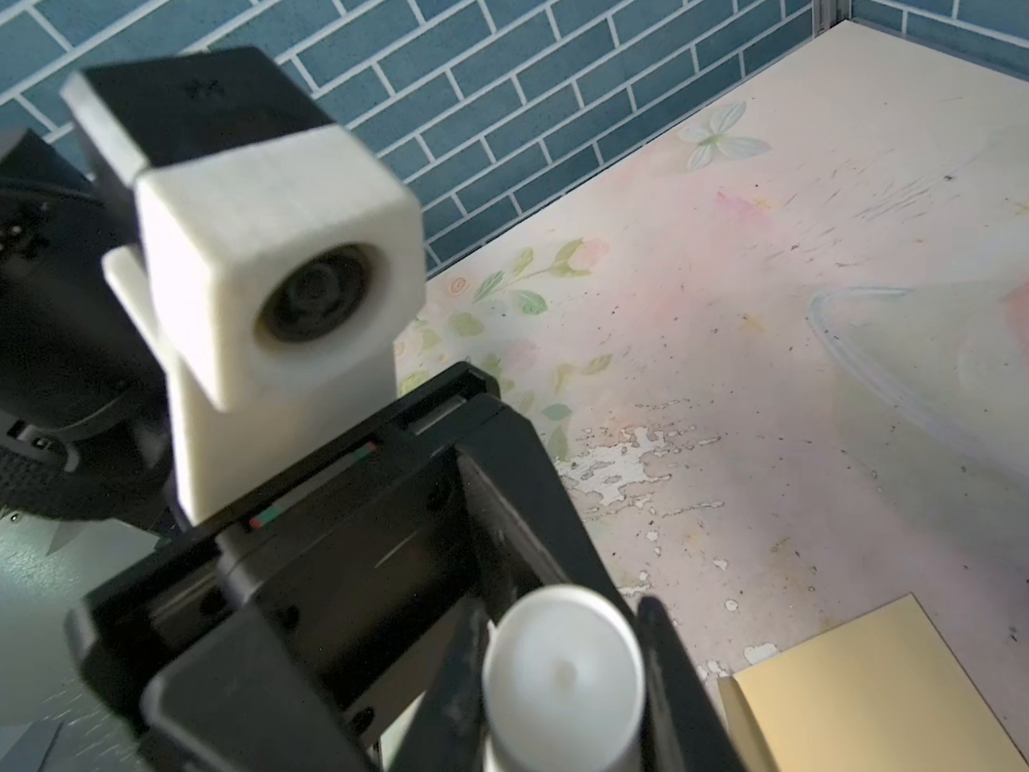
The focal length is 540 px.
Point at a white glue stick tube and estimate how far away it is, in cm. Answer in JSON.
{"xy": [561, 661], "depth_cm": 7.7}
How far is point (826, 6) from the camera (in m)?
0.679
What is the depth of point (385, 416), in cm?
14.1
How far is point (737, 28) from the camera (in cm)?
67.8
